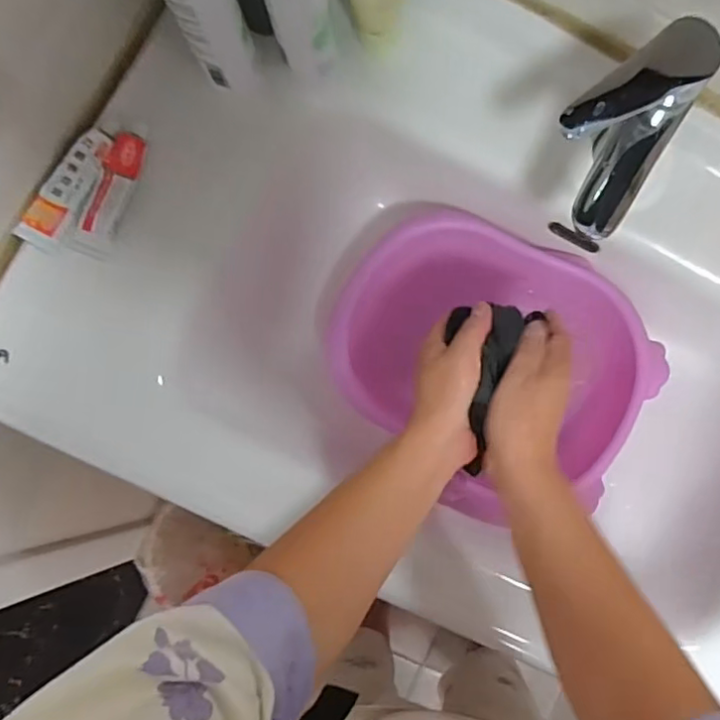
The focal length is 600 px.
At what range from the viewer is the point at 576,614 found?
1.086 ft

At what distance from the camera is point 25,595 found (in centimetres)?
79.1

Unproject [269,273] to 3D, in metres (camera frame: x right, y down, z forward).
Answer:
(-0.074, -0.078, 0.603)

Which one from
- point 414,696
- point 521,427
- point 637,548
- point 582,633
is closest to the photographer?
point 582,633

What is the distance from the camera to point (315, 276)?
2.018 feet

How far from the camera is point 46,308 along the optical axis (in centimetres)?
53.0

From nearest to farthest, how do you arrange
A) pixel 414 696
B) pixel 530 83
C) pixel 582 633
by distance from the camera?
1. pixel 582 633
2. pixel 530 83
3. pixel 414 696

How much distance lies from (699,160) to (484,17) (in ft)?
0.732

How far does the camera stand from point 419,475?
390 mm

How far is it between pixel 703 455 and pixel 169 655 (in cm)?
49.0

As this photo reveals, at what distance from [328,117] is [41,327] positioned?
293 mm

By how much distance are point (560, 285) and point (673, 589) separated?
32.0cm

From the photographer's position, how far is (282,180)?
0.588 m

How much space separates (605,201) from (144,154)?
1.191ft

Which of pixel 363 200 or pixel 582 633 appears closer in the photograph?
pixel 582 633

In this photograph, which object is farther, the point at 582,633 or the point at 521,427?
the point at 521,427

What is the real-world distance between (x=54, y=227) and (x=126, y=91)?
12.1 cm

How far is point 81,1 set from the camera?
1.570 feet

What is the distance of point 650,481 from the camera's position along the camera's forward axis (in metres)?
0.562

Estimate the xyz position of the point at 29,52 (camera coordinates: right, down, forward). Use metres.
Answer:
(-0.205, -0.199, 0.467)

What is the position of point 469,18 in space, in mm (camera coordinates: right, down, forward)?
(97, -276, 499)

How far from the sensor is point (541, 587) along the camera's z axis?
1.150ft
